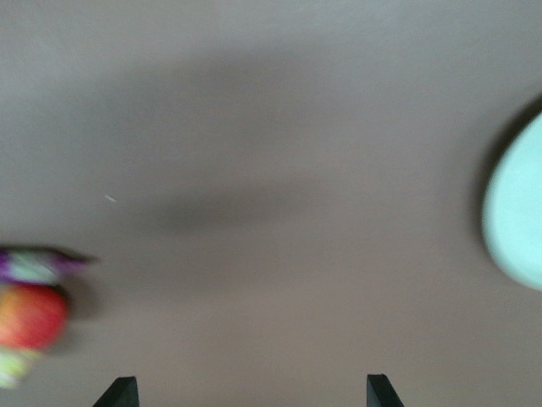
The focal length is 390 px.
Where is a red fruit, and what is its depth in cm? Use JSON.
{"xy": [26, 317], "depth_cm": 42.5}
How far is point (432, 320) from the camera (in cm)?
46.3
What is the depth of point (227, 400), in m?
0.56
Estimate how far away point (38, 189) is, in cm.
40.9
